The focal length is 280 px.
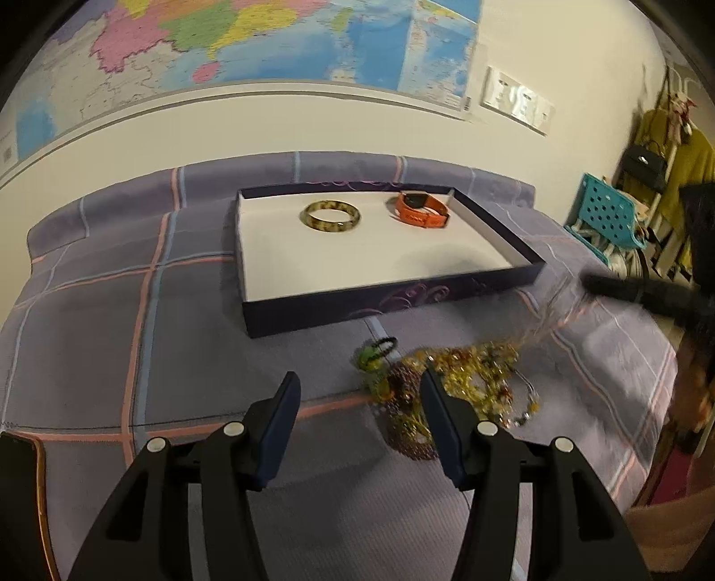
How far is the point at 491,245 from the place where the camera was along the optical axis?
1.036 feet

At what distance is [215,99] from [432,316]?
1.226ft

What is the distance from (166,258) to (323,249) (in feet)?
0.50

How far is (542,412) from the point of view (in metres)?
0.15

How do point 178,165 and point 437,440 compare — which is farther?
point 178,165

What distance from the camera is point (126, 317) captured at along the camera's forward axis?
155 mm

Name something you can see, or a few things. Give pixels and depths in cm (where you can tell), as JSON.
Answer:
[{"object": "orange smartwatch", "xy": [422, 208]}, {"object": "turquoise perforated stool", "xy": [607, 217]}, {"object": "mottled yellow-brown bangle", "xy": [332, 216]}, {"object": "coloured wall map", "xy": [267, 40]}, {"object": "shallow dark-walled tray", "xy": [389, 299], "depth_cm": 19.0}, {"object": "cloth", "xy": [90, 313]}]

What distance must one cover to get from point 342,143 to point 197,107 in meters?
0.22

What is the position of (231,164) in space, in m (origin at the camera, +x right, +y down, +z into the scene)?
(-0.174, -0.197, 0.307)

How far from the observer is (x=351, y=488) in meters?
0.11

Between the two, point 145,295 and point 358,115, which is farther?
point 358,115

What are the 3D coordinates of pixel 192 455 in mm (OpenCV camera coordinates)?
(-51, 45, 64)

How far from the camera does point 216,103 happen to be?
0.25 meters

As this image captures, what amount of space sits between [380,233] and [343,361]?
0.539 ft

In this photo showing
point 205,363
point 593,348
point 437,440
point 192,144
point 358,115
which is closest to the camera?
point 437,440

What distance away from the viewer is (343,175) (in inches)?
14.81

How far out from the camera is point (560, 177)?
57.8 cm

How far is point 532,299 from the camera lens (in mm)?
245
